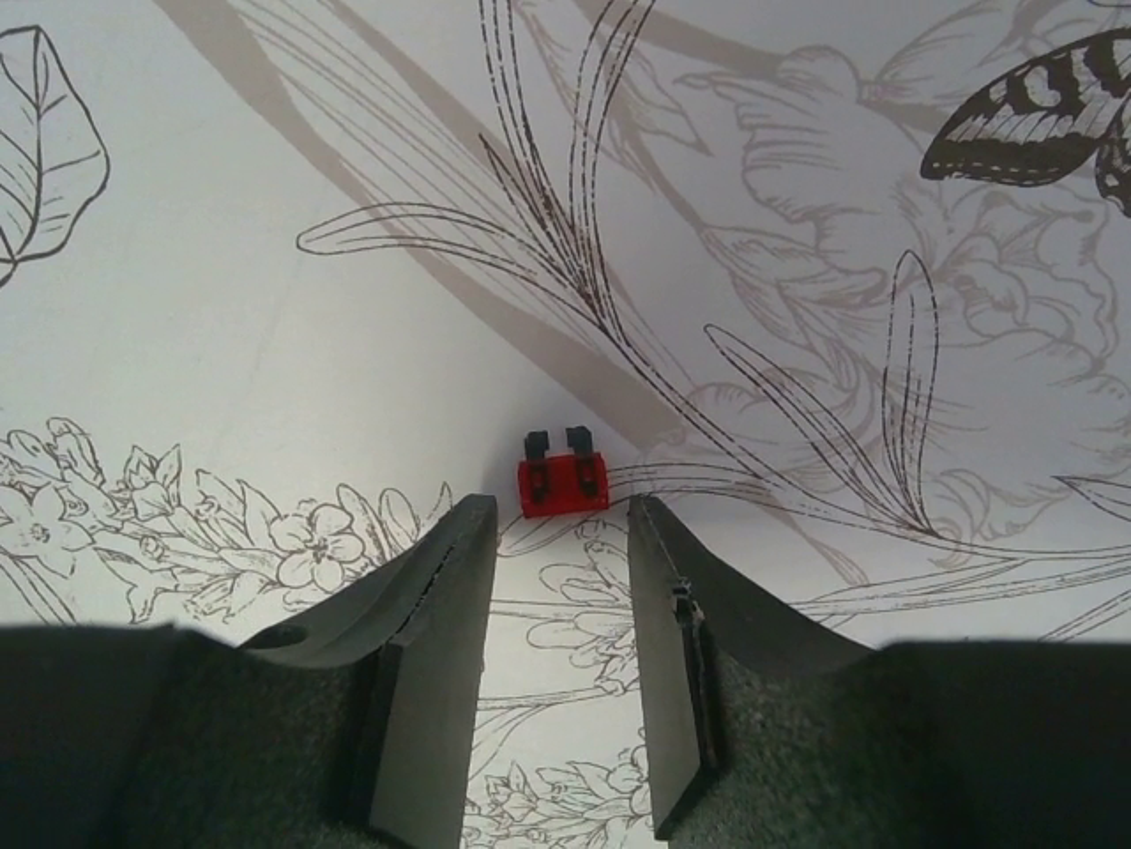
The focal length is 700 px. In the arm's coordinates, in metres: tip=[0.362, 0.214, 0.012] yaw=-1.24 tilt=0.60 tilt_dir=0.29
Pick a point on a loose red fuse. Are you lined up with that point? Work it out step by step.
Loose red fuse: at (559, 478)
Going straight down, the gripper lands at: (544, 511)
Gap right in the picture ≈ 0.003 m
Gap up in the picture ≈ 0.008 m
Picture right, in the arm's axes = (cos(yaw), sin(yaw)) = (cos(-1.24), sin(-1.24)) = (0.325, -0.946)
Picture up, in the arm's axes = (-sin(yaw), cos(yaw)) = (0.946, 0.325)
Move = gap right × picture right + gap up × picture up = 0.003 × (0.325, -0.946) + 0.008 × (0.946, 0.325) = (0.009, 0.000) m
Goal = tip + move = (0.362, 0.214) + (0.009, 0.000) = (0.371, 0.214) m
Distance to move = √(0.009² + 0.000²) = 0.009 m
Lined up (within 0.02 m)? 0.009 < 0.02, so yes
